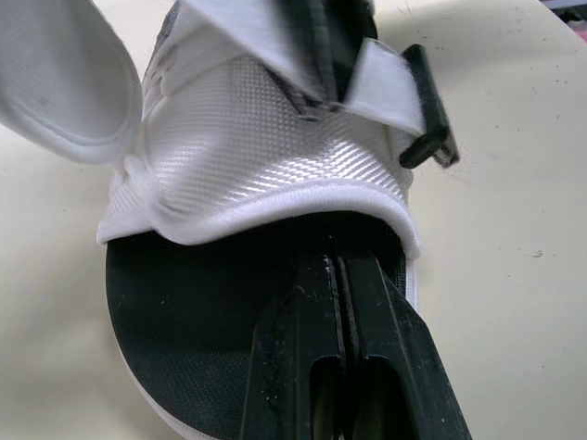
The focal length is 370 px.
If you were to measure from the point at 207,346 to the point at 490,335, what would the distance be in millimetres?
82

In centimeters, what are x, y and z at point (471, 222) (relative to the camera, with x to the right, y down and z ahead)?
(6.5, 0.1, 13.1)

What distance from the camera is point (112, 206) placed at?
0.109 meters

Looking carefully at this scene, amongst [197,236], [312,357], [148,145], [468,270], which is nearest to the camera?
[312,357]

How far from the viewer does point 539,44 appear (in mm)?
194

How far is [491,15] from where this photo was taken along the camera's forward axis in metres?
0.220

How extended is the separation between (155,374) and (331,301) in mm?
59

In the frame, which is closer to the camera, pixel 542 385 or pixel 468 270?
pixel 542 385

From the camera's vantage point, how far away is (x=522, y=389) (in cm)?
9.7

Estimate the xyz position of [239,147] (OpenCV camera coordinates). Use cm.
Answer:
(-1.2, -1.6, 8.0)

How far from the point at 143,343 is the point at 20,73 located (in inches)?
2.80

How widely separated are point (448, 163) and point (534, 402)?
0.067m

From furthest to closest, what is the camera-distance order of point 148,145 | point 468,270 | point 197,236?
point 468,270, point 148,145, point 197,236

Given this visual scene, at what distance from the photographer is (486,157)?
149mm

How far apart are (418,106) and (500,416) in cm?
8.2

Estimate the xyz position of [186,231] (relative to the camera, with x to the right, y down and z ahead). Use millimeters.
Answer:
(-23, 2, 80)

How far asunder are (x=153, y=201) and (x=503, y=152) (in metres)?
0.138

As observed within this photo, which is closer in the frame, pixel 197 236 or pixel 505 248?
pixel 197 236

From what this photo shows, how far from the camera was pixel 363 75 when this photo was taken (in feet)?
0.247

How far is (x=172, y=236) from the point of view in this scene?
0.271ft

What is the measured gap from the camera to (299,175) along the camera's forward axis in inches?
2.91

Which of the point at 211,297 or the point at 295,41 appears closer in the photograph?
the point at 295,41

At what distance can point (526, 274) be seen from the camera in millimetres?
116
